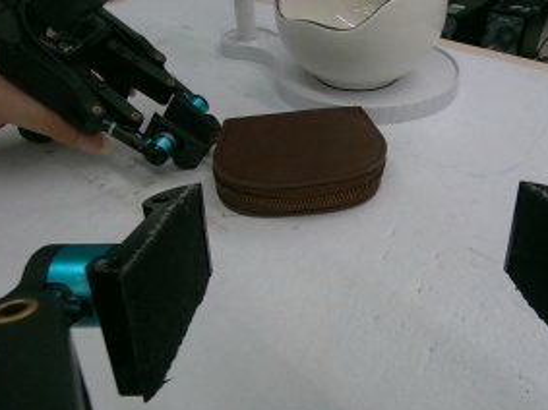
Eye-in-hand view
Width-wise, the pouch at column 299, row 159 comes in at ten centimetres.
The camera's distance to the pouch at column 299, row 159 comes out to twenty-five centimetres.
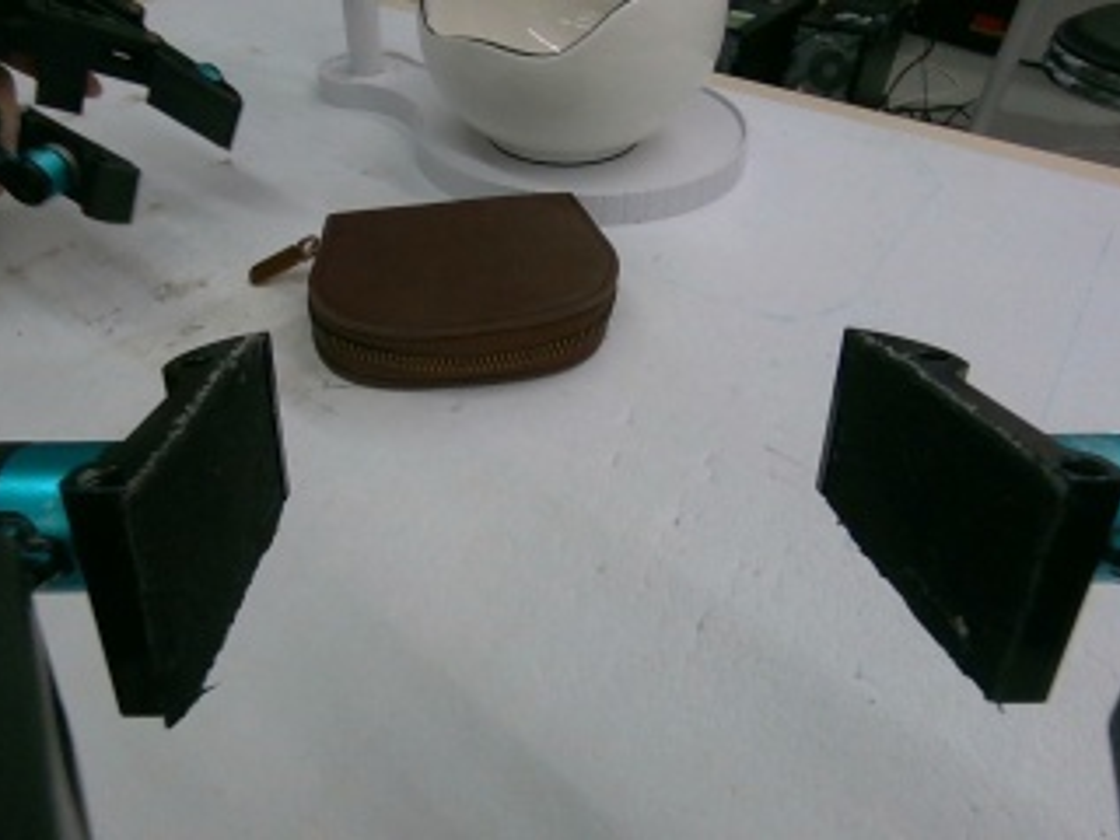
The camera's distance to the pouch at column 460, row 288 comes out to twenty-five centimetres.
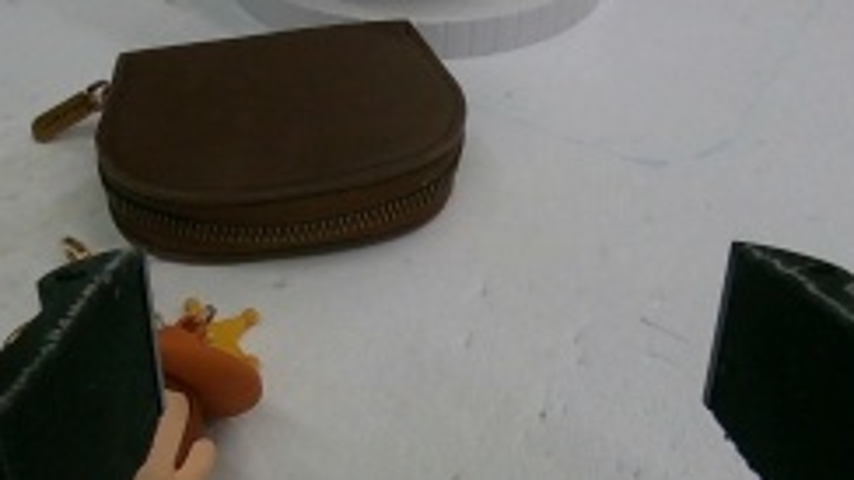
The camera's distance to the pouch at column 278, row 138 comes out to twenty-one centimetres.
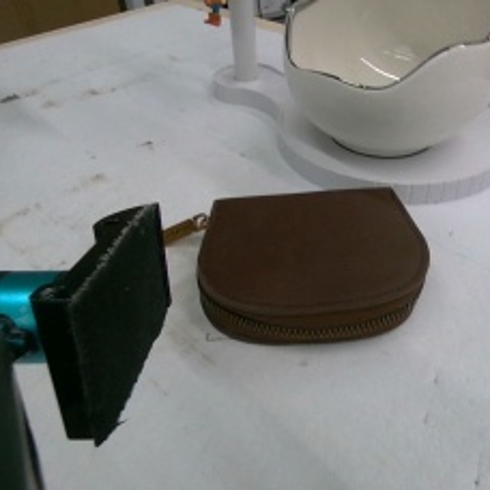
The camera's distance to the bowl at column 396, row 63 comes out to thirty-three centimetres.
